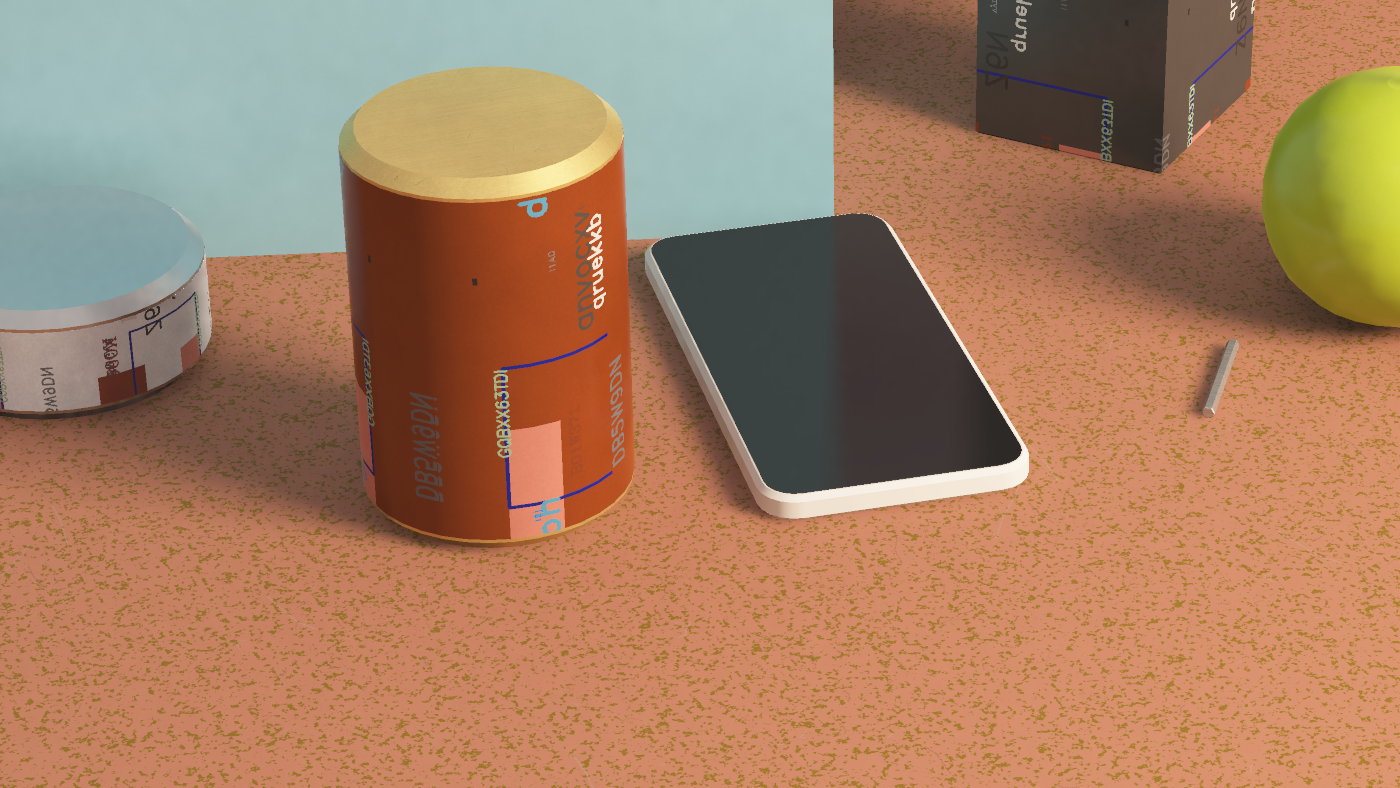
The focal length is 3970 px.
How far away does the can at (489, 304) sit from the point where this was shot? 1016 millimetres
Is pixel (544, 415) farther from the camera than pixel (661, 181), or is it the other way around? pixel (661, 181)
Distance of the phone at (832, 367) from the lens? 1121 millimetres
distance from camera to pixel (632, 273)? 1190 millimetres
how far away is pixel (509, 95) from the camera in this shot 1044 millimetres
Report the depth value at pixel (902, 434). 1088 millimetres
